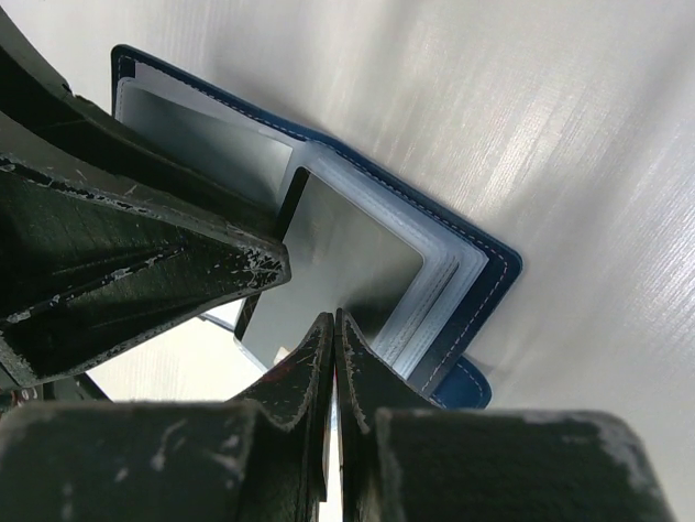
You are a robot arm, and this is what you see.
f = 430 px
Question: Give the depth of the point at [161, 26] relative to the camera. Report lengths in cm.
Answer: Looks like 18.3 cm.

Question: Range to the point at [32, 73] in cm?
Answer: Close to 12.2 cm.

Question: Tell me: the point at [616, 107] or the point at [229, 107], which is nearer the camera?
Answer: The point at [616, 107] is in front.

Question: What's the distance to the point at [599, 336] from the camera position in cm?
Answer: Roughly 12.1 cm.

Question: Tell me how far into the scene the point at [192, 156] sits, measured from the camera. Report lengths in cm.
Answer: 15.7 cm or so.

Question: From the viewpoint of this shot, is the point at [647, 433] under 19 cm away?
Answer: Yes.

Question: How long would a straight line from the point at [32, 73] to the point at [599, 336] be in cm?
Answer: Estimated: 17.8 cm.

